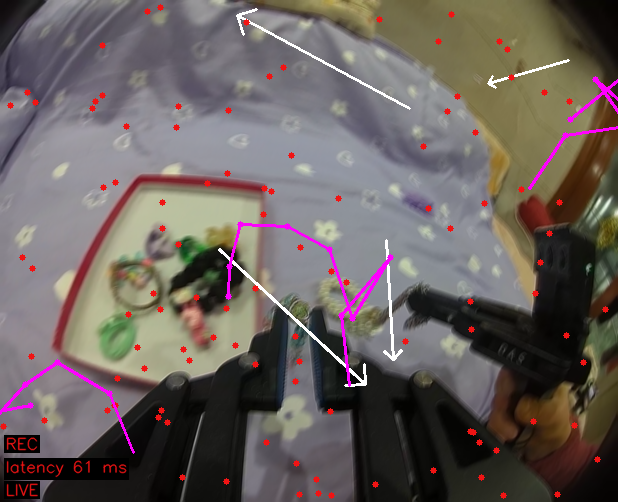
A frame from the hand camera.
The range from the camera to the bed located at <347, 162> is 51.8 cm.
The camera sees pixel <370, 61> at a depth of 46.3 cm.
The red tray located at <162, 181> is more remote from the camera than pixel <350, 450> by 16.6 cm.
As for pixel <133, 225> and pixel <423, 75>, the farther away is pixel <423, 75>.
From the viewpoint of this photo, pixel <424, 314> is 17.4 cm away.
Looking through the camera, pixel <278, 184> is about 39.7 cm away.
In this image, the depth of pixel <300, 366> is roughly 21.3 cm.
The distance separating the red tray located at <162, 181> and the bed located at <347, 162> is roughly 39.5 cm.
